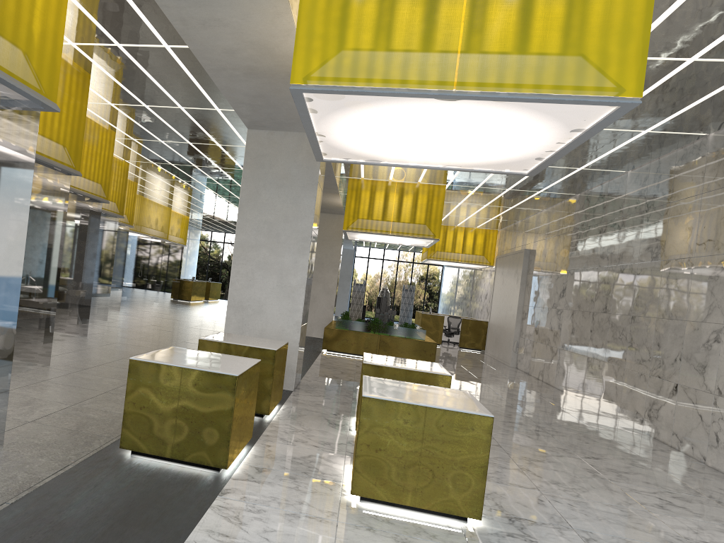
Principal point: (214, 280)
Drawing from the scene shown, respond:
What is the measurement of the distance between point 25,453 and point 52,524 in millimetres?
1842

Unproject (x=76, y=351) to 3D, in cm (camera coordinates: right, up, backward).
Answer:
(-329, -168, -1428)

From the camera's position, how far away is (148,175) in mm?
24793

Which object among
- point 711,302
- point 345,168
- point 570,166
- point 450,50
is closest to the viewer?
point 450,50

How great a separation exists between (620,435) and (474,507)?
8058 mm

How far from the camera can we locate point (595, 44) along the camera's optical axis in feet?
17.4

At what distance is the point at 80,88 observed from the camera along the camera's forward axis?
11.8 meters

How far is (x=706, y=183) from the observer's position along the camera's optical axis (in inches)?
442

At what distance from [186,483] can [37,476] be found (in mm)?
1517

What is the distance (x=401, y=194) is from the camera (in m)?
19.6

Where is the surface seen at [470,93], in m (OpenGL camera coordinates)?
(2.35, 1.72, -5.55)

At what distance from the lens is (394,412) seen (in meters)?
6.22

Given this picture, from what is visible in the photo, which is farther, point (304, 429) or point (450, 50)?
point (304, 429)

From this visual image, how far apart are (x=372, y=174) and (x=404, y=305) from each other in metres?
5.72

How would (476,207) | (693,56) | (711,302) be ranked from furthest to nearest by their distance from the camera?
1. (476,207)
2. (711,302)
3. (693,56)

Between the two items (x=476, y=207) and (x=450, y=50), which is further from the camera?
(x=476, y=207)

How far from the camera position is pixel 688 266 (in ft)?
37.8

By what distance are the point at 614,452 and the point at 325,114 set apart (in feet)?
26.6

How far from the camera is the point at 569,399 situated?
52.8ft

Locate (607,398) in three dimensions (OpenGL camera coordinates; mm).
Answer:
(9381, -2818, -14445)

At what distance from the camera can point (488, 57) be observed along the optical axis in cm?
551

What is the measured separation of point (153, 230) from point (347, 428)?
26.0m

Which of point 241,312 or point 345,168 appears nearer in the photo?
point 241,312
